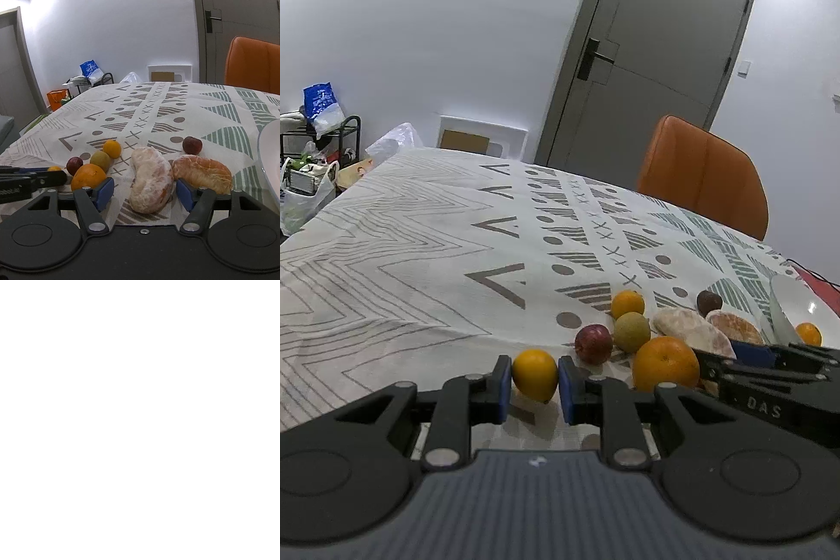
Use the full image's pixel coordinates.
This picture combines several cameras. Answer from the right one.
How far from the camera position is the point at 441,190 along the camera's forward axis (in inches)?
12.73

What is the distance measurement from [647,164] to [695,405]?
679 millimetres

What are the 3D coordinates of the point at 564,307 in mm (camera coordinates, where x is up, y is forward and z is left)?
(-20, 231, -3)

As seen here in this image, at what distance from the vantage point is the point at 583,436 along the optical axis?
0.507ft

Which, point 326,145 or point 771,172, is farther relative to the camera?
point 326,145

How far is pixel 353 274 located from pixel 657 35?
1.770 meters

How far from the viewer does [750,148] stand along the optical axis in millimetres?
1251

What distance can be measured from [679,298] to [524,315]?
0.160 meters

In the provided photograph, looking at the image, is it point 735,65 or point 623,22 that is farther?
point 735,65

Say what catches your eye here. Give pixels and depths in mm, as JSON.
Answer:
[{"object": "patterned tablecloth", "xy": [403, 268], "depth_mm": 207}, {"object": "small orange", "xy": [534, 373], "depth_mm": 132}, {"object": "shelf", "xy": [312, 151], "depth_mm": 1213}]

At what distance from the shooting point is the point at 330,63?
1.093 metres

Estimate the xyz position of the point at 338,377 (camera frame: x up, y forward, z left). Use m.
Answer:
(-0.050, 0.130, 0.113)

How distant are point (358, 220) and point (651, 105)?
1.673m

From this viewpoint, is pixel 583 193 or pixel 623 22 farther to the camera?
pixel 623 22

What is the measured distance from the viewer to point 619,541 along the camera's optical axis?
37 millimetres

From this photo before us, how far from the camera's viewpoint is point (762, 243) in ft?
1.884

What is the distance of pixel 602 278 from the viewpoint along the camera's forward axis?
0.879 ft

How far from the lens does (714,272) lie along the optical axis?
36.2cm
